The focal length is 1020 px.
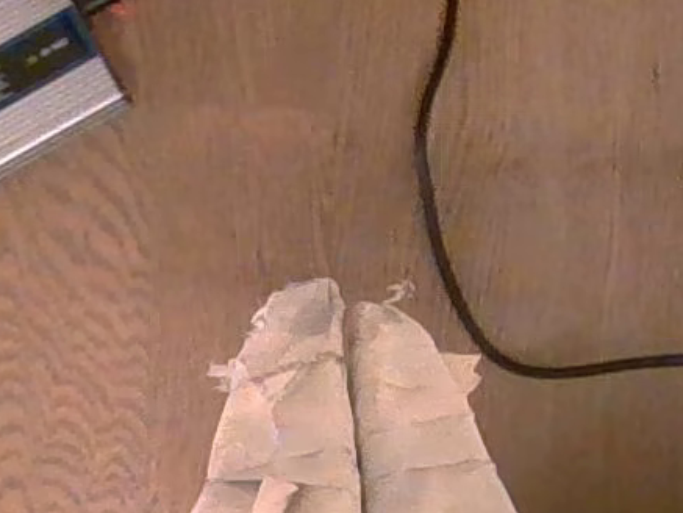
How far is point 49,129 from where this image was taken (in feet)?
2.24

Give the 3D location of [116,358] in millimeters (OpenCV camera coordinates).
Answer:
(-169, 76, 738)

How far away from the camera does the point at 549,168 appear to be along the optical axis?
0.77 metres

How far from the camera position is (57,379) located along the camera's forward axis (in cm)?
73.3

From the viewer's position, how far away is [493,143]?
2.504 feet

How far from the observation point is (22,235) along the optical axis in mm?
728

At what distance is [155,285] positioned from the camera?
73.9 centimetres

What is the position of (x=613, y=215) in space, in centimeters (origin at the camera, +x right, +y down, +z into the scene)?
(19.5, -2.8, 77.4)

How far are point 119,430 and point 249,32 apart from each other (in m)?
0.31

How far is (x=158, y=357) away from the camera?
2.431 ft

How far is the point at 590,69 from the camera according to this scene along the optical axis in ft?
2.53

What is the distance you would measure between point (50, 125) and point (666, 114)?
441mm

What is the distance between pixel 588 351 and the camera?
0.77 meters

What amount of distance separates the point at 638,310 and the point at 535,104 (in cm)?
17.0

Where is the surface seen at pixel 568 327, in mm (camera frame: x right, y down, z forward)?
(165, 55, 771)

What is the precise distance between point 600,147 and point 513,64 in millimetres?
88

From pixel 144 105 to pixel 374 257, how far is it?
20.0cm

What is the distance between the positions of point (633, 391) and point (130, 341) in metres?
0.38
